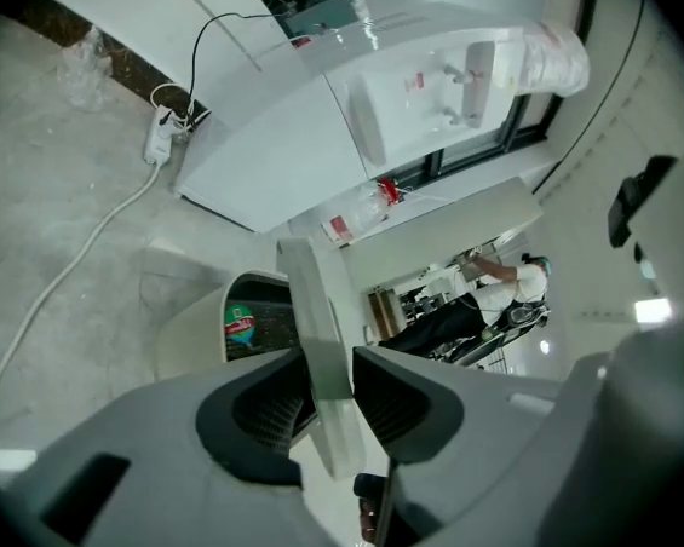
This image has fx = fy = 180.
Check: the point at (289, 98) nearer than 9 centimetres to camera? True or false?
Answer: False
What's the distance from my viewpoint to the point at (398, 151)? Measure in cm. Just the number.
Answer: 39.0
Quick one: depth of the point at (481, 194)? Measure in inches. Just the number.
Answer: 51.4
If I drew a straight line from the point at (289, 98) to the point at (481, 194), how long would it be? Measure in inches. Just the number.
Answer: 69.3
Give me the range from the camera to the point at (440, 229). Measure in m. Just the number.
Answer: 1.400
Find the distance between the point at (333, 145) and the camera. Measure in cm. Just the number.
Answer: 31.5
